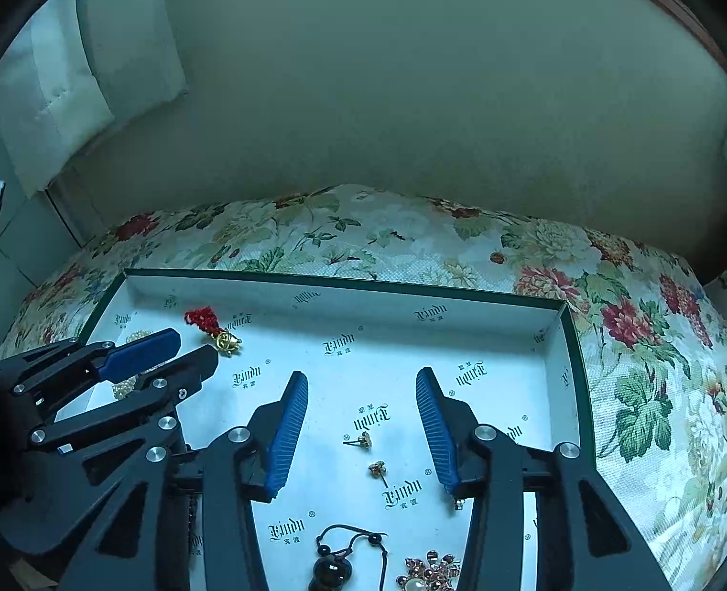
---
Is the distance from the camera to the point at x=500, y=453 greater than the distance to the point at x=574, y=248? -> Nope.
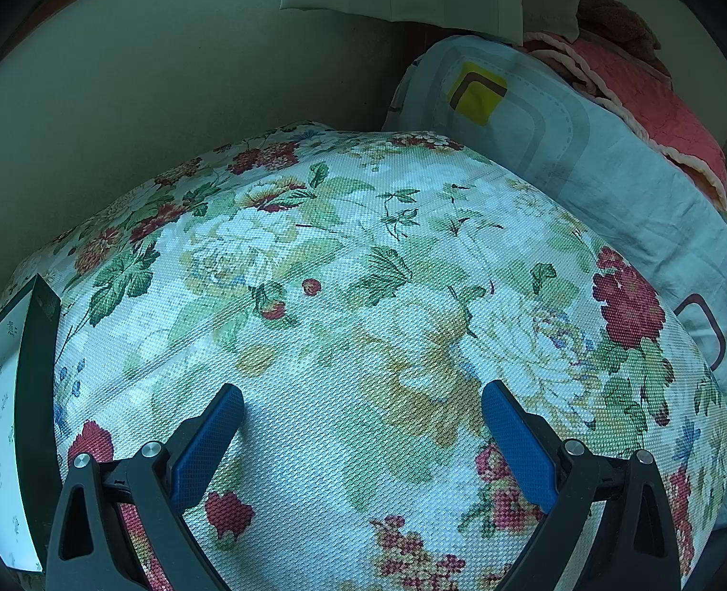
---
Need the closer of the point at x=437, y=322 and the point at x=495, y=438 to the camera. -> The point at x=495, y=438.
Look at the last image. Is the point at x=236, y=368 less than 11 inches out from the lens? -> Yep.
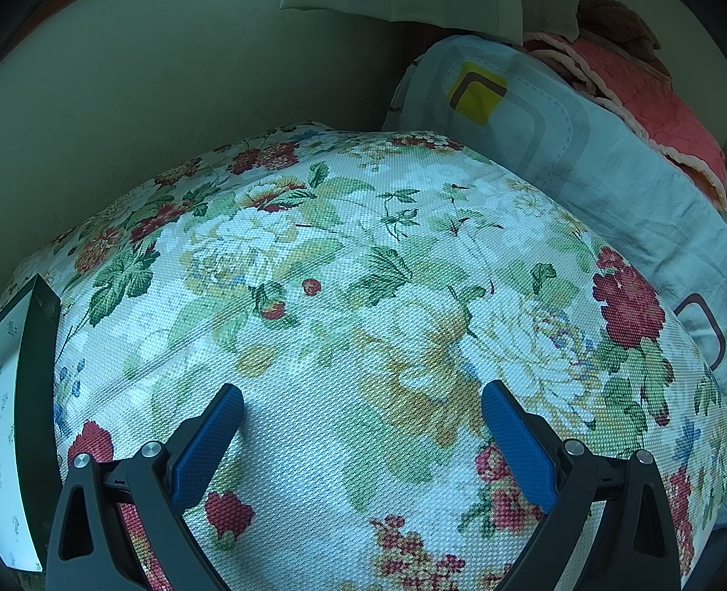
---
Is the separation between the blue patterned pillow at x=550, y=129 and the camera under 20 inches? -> Yep.
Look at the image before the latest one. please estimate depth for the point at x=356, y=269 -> ~6.0 inches.
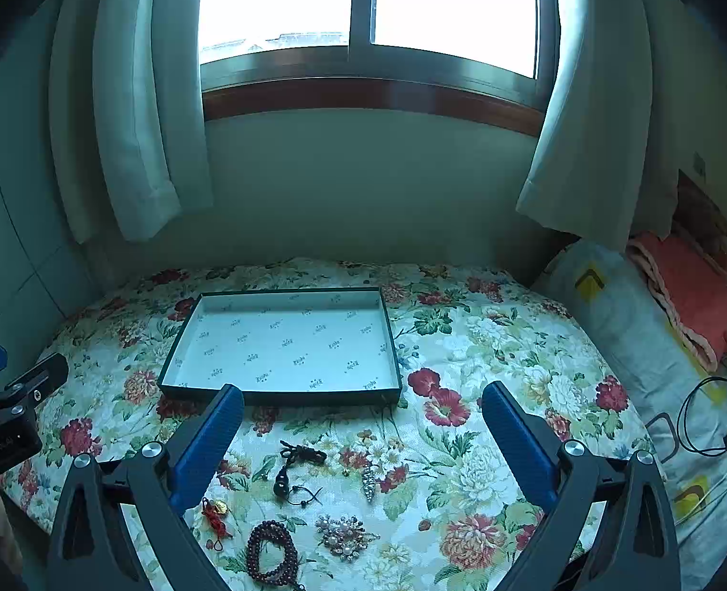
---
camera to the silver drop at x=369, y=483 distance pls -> ~10.5 inches.
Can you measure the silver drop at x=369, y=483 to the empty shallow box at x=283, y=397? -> ~5.7 inches.
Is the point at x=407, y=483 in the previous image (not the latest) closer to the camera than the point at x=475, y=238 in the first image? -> Yep.
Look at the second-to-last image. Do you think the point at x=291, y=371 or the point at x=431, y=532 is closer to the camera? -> The point at x=431, y=532.
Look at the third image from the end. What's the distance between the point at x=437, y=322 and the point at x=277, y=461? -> ~3.6 inches.
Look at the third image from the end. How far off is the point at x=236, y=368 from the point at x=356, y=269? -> ~3.1 inches.
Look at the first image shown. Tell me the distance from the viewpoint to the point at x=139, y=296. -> ~8.0 inches.
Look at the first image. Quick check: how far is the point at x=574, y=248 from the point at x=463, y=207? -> ~4.9 inches.
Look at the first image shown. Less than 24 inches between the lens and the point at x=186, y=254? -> Yep.
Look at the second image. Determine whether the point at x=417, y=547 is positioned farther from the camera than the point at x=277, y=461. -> Nope.
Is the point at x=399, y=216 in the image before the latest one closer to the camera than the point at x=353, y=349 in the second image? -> Nope.
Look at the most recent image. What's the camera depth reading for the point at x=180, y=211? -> ~19.2 inches.
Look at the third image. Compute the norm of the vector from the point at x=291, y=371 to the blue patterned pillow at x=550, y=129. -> ~13.8 inches.
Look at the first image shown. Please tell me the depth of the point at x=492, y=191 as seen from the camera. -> ~12.8 inches.
